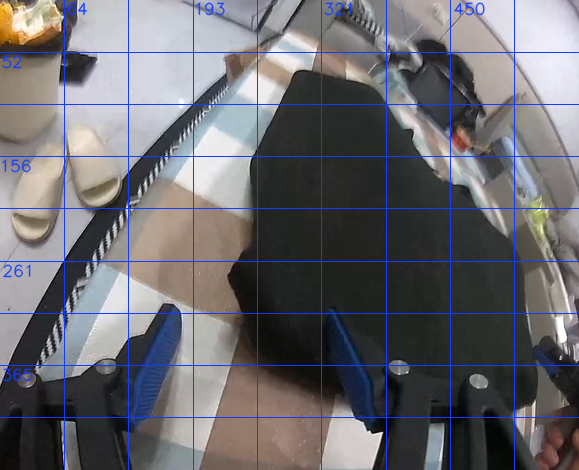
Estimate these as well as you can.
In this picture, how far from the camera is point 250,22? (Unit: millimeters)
1754 mm.
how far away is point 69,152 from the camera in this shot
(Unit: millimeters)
646 mm.
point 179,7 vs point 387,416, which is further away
Point 179,7.
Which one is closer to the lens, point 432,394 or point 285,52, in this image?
Point 432,394.
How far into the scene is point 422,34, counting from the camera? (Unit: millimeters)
2009 mm.
